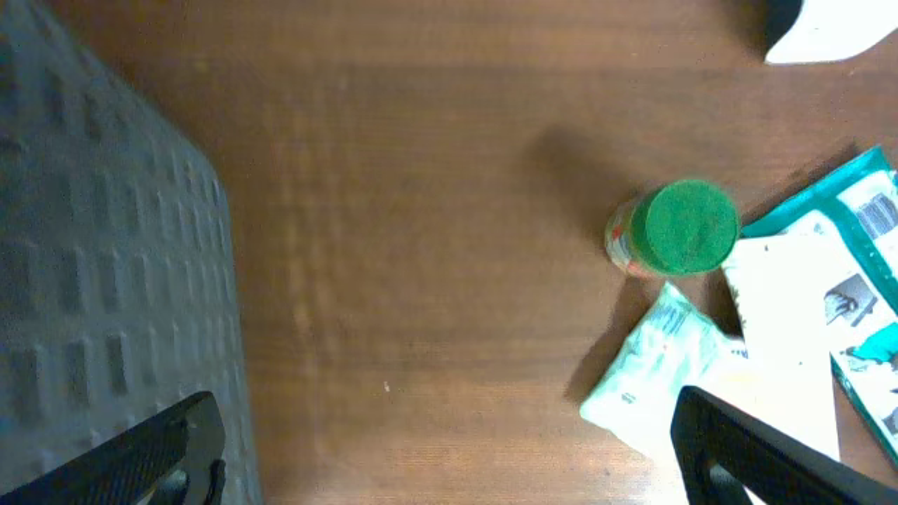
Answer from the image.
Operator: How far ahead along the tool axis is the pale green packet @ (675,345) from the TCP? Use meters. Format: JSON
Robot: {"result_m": 0.215}
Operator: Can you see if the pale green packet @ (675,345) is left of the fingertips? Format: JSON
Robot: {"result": false}
